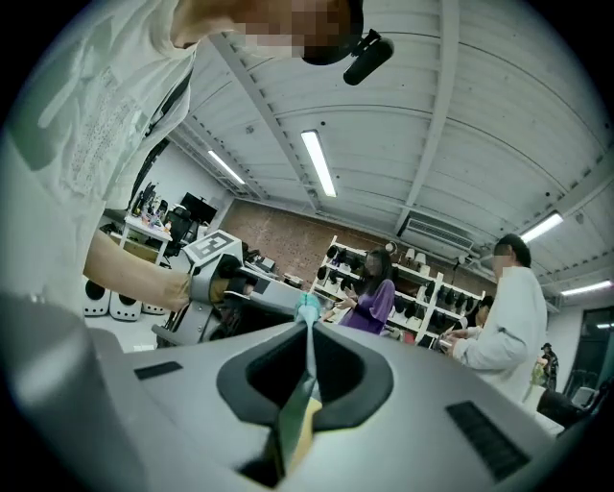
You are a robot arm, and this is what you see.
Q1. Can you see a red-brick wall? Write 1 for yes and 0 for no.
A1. 1

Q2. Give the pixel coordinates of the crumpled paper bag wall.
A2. not visible

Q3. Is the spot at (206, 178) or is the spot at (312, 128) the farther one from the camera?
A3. the spot at (206, 178)

